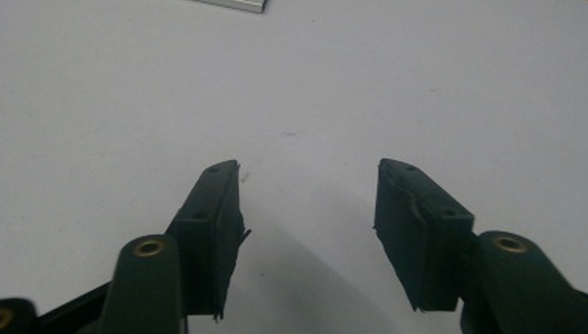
Query: What distance separates the surface at (483, 69) from the surface at (72, 128)?
Result: 24.2 cm
Query: closer one? the surface at (72, 128) / the surface at (270, 319)
Result: the surface at (270, 319)
Query: Length of the straight line joining the surface at (266, 243) and the surface at (587, 278)?
Result: 13.0 cm
Query: which is deeper the surface at (483, 69) or the surface at (179, 159)
Result: the surface at (483, 69)
